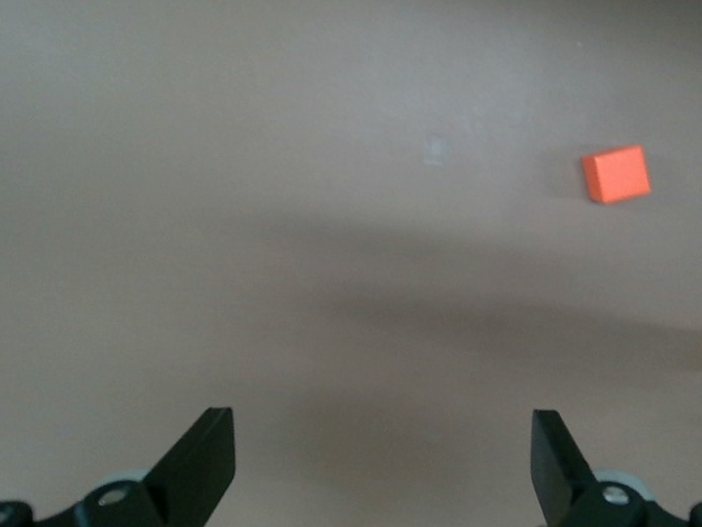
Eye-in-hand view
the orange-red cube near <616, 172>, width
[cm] 6.1 centimetres
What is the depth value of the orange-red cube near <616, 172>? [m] 0.515 metres
